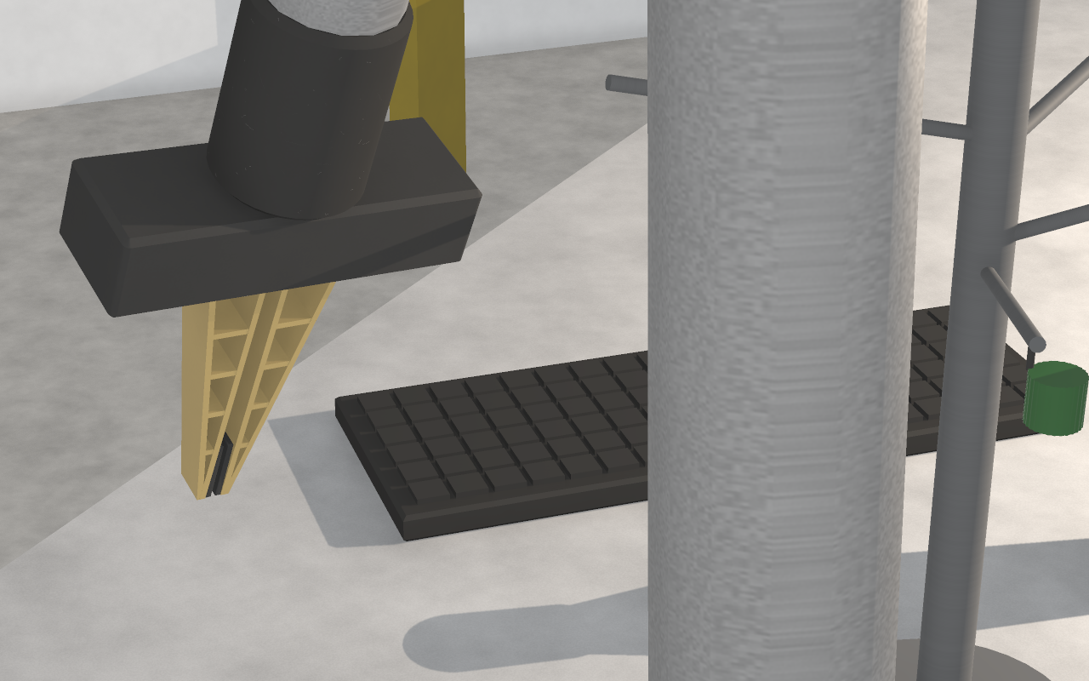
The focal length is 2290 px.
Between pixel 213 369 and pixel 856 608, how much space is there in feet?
1.468

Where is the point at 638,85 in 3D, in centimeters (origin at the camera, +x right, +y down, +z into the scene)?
(3.1, -8.5, 76.1)

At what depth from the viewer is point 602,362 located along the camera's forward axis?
3.956 ft

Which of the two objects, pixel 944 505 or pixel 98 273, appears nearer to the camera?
pixel 98 273

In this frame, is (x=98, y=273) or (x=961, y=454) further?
(x=961, y=454)

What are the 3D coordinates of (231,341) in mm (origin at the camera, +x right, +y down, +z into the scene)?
(-115, 0, 844)

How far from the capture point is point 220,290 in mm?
788

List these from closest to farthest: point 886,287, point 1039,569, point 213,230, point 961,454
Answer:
1. point 886,287
2. point 213,230
3. point 961,454
4. point 1039,569

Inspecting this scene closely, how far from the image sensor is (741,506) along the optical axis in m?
0.422

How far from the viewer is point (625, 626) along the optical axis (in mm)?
1005

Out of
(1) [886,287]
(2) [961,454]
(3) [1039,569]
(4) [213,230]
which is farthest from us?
(3) [1039,569]

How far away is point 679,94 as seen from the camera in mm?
399

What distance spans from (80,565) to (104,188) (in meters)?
0.327

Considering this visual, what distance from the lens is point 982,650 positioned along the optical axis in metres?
0.963

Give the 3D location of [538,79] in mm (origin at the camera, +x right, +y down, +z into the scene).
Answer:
(-9, -404, 3548)

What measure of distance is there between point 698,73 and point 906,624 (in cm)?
64.9

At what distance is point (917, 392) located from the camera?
117.0 centimetres

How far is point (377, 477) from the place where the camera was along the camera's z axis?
1101mm

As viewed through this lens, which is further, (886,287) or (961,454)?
(961,454)

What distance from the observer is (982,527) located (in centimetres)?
87.5

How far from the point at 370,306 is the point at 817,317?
241.5 centimetres

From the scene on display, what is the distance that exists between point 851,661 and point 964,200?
408 mm

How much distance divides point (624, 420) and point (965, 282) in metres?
0.337
